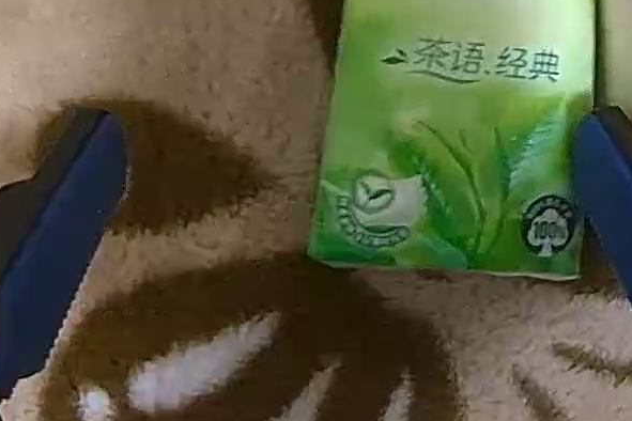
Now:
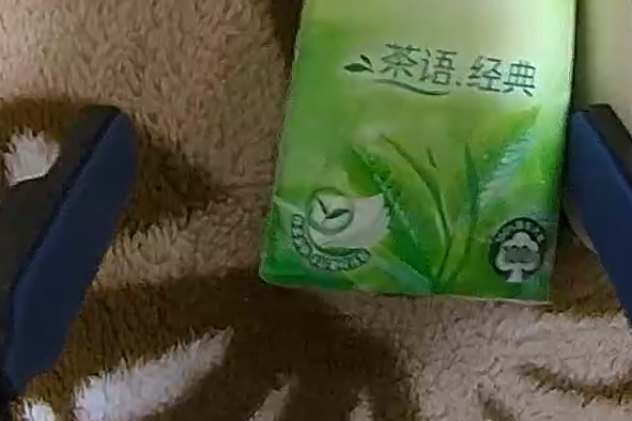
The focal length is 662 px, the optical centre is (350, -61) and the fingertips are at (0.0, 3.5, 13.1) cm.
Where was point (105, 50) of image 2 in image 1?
[159, 53]
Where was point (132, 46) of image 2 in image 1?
[185, 48]
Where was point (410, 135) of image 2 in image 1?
[444, 120]
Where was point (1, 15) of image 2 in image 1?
[62, 24]
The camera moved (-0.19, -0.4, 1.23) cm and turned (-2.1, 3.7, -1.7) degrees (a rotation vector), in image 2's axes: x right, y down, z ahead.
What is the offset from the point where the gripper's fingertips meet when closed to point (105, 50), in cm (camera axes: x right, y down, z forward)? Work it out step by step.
Same point in image 1: (159, 53)
Lens distortion: too large to triangulate
Depth by eye ~ 13.7 cm
Right of the camera ~ -5.4 cm
Down from the camera ~ 2.5 cm
Offset = (right, down, depth) - fingertips = (-5.4, 2.5, 13.7) - (0.0, 3.5, 13.1) = (-5.4, -1.0, 0.6) cm
Between the fingers? no
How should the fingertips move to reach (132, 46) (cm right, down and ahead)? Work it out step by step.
Same point in image 1: (185, 48)
Lens distortion: small
Corrected for the turn = (185, 48) rotated by (2.1, -3.7, 1.7) degrees = (137, 19)
Shift in y = 19 - 46 = -27 px
Pixels from centre = 19 - (-61) = 80 px
Depth = (focal length * move down - pixels from centre * move ahead) / shift = (662 * (-0.4) - 80 * 1.23) / (-27) = (-264.8 - 98.4) / (-27) = -363.2 / (-27) = 13.5 cm
Right of the camera ~ -4.6 cm
Down from the camera ~ 2.3 cm
Offset = (right, down, depth) - fingertips = (-4.6, 2.3, 13.5) - (0.0, 3.5, 13.1) = (-4.6, -1.2, 0.4) cm
Between the fingers? maybe
